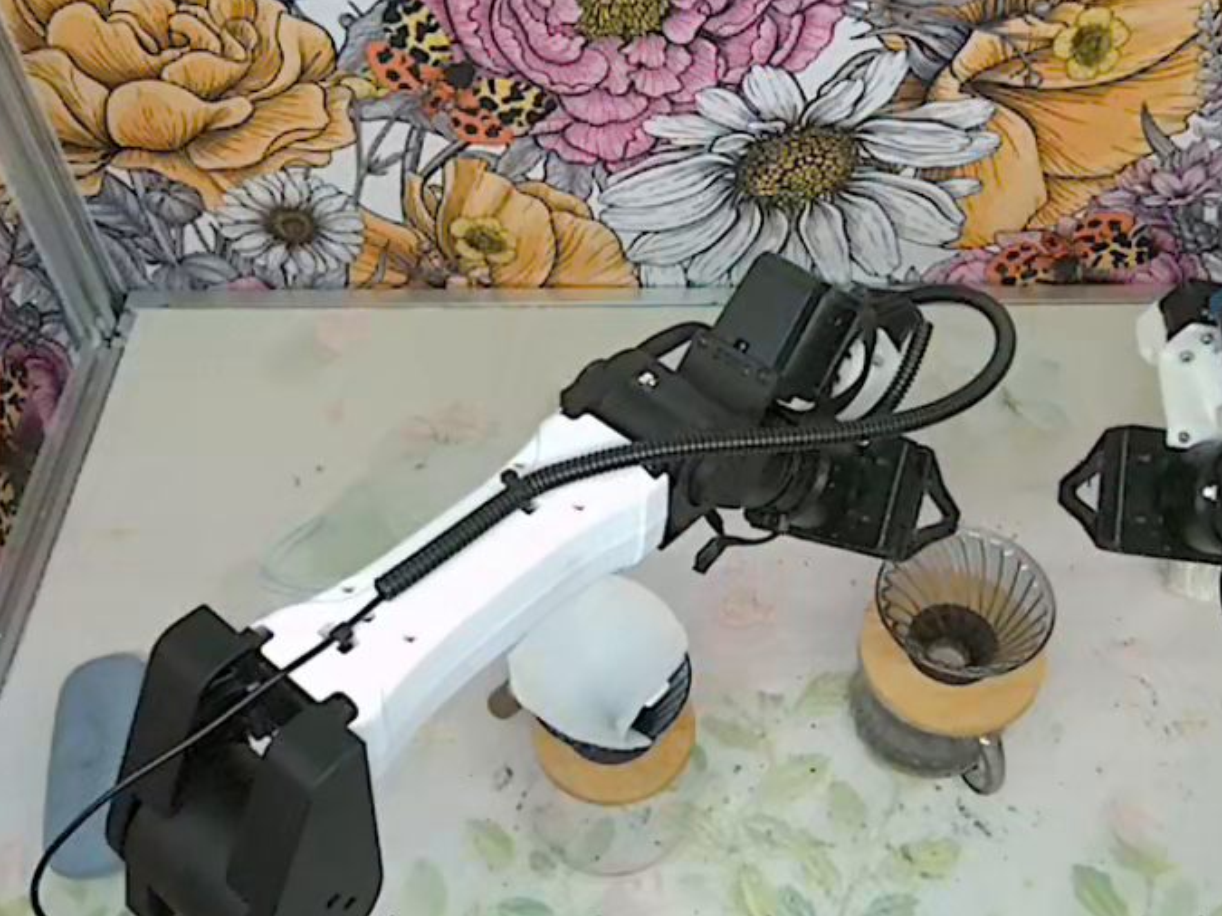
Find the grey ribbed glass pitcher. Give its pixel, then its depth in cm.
(902, 743), 92.6 cm
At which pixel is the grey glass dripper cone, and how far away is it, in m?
(976, 607), 0.895 m
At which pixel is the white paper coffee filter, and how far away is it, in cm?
(620, 643), 80.7 cm
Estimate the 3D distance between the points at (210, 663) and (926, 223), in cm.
85.8
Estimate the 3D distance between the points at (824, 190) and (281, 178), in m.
0.468
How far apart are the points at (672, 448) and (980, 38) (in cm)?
61.9
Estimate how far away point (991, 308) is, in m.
0.696
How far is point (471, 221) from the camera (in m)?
1.219
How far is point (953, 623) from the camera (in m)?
0.904
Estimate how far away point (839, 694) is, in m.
0.986
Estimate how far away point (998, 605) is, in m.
0.885
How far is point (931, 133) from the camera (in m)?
1.148
